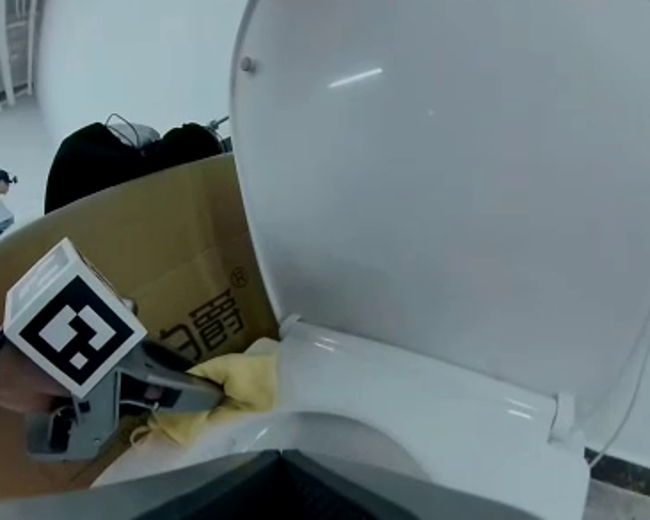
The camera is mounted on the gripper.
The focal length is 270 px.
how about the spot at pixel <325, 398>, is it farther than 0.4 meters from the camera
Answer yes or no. No.
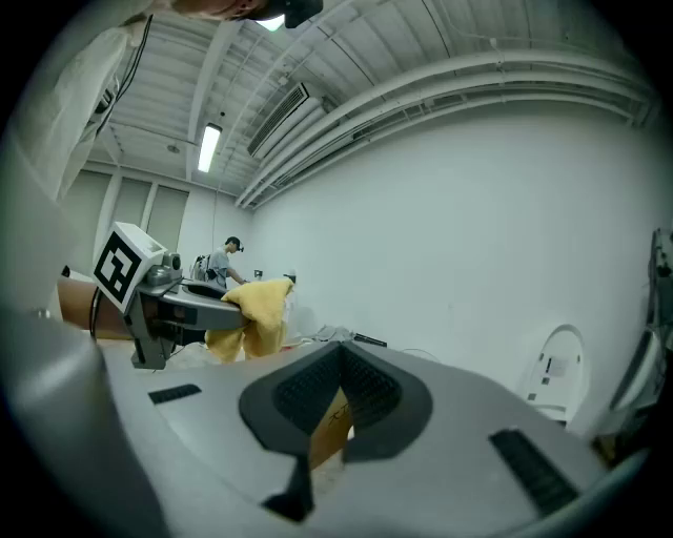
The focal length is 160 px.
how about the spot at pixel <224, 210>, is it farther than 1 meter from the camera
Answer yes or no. Yes.
